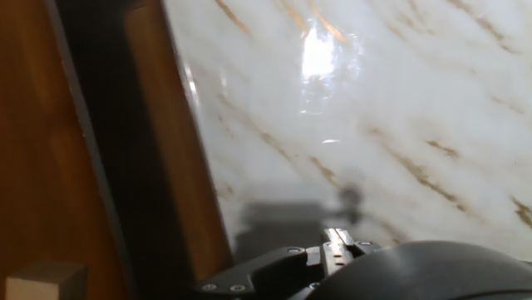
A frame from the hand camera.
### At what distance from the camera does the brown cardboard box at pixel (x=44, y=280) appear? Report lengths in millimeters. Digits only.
208

